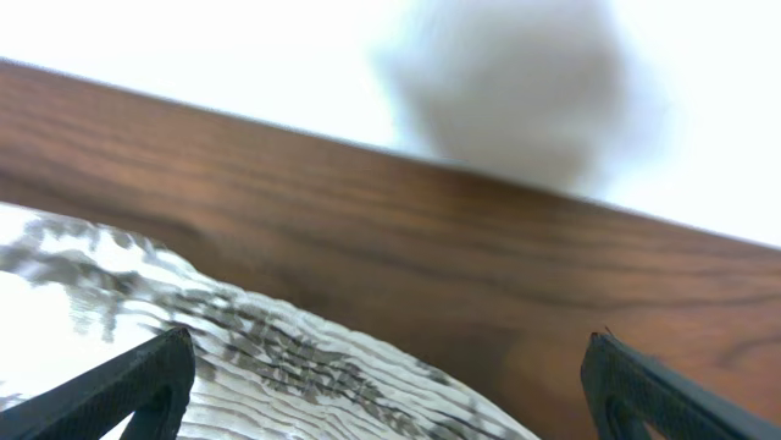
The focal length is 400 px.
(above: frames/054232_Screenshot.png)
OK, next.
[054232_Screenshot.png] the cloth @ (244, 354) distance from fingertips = 6 centimeters.
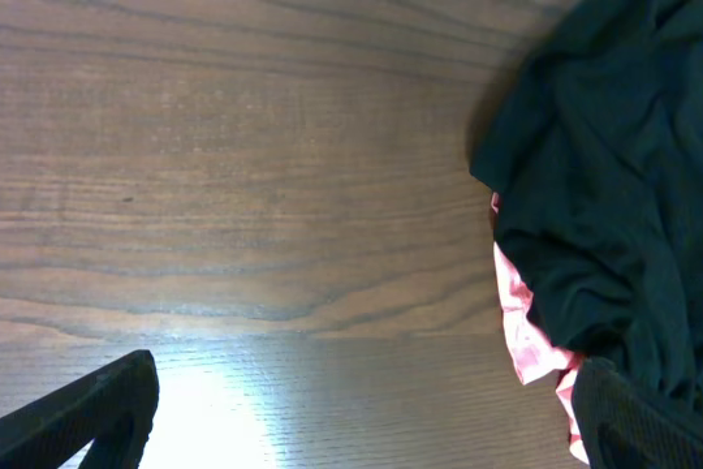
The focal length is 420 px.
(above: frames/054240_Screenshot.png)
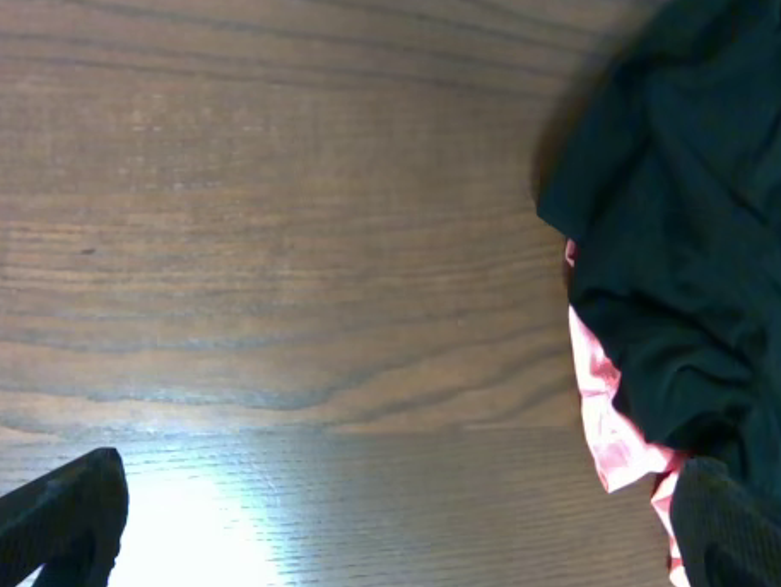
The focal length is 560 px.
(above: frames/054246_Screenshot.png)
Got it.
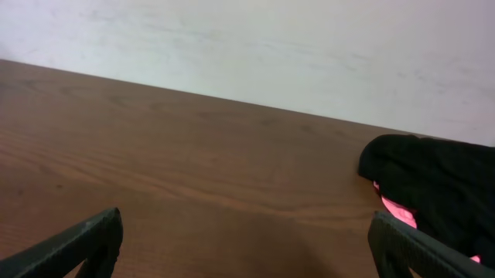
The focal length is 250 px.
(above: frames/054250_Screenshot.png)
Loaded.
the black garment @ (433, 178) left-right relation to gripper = Right.
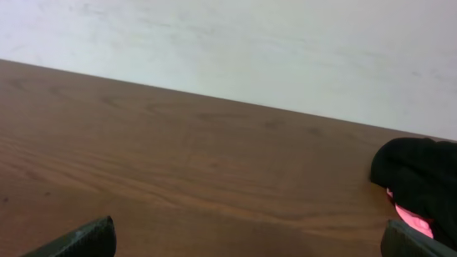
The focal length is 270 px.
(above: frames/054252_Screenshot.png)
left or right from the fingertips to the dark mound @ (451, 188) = Right.
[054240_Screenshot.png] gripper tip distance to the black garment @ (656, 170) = 32 centimeters.
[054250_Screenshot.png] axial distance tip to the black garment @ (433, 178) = 24 centimeters.
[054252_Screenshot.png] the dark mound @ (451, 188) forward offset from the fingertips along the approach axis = 23 centimeters.
